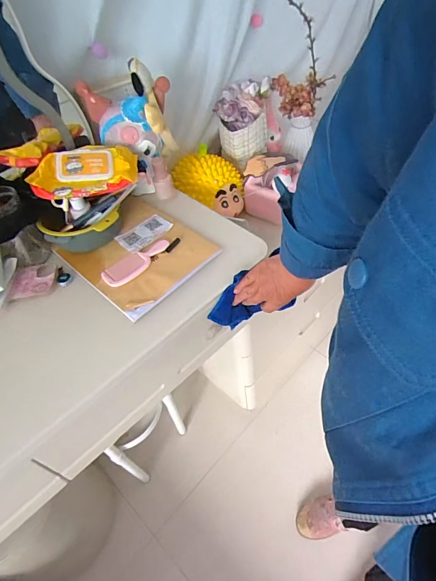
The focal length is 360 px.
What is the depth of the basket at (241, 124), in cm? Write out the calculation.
Edges: (244, 81), (242, 172)
Actual span: about 23.5 cm
Span in pixels = sqrt((244 - 242)^2 + (172 - 81)^2) = 91 px
Distance from the camera = focal length * actual span / span in pixels = 360 * 23.5 / 91 = 93.0 cm
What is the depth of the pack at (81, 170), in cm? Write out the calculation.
Edges: (25, 180), (137, 159)
Actual span: about 20.4 cm
Span in pixels = sqrt((137 - 25)^2 + (180 - 159)^2) = 114 px
Distance from the camera = focal length * actual span / span in pixels = 360 * 20.4 / 114 = 64.4 cm
